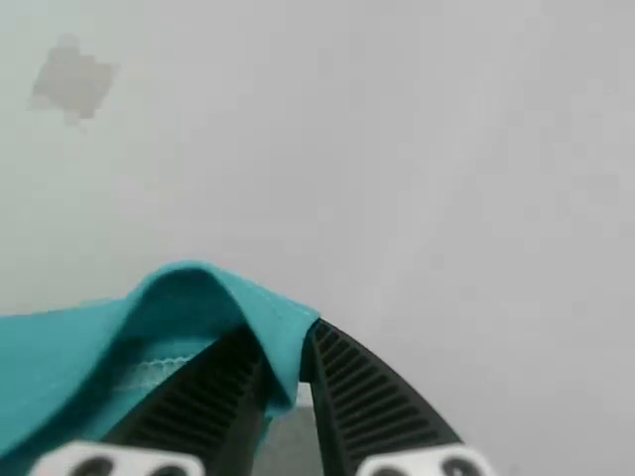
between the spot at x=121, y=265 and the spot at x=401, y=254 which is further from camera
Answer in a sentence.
Of the spot at x=121, y=265 and the spot at x=401, y=254, the more remote from the camera is the spot at x=401, y=254.

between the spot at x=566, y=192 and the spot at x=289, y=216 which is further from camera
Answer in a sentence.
Of the spot at x=566, y=192 and the spot at x=289, y=216, the more remote from the camera is the spot at x=289, y=216.

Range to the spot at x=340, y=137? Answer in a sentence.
In this image, the depth of the spot at x=340, y=137 is roughly 64.2 cm.

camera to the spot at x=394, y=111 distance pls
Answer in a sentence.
The spot at x=394, y=111 has a depth from the camera of 65.6 cm.

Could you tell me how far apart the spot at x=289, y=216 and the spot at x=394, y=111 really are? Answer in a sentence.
The actual distance between the spot at x=289, y=216 and the spot at x=394, y=111 is close to 21.8 cm.

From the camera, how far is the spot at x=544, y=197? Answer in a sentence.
Relative to the camera, the spot at x=544, y=197 sits at a depth of 58.2 cm.

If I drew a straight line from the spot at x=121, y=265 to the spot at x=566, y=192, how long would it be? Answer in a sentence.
Between the spot at x=121, y=265 and the spot at x=566, y=192, the distance is 56.9 cm.

